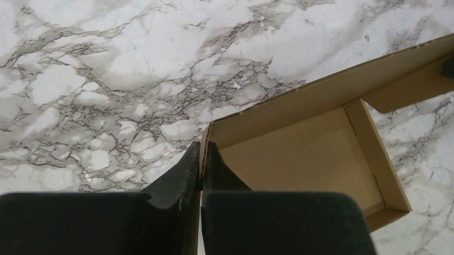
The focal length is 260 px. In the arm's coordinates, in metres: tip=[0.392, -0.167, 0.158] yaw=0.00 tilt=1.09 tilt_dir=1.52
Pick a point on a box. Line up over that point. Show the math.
Box: pixel (299, 144)
Where the gripper would land: (196, 158)
Gap right in the picture ≈ 0.116 m
Gap up in the picture ≈ 0.016 m
Picture right, in the arm's axes = (cos(yaw), sin(yaw)) = (cos(0.00), sin(0.00)) = (1.000, 0.000)
Picture up, in the arm's axes = (-sin(yaw), cos(yaw)) = (0.000, 1.000)
Move = gap right × picture right + gap up × picture up = 0.116 × (1.000, 0.000) + 0.016 × (0.000, 1.000) = (0.116, 0.016) m
Target = tip + move = (0.392, -0.167) + (0.116, 0.016) = (0.508, -0.151) m
Length of the move = √(0.116² + 0.016²) = 0.117 m
Already lined up (within 0.02 m)? 0.117 ≥ 0.02, so no
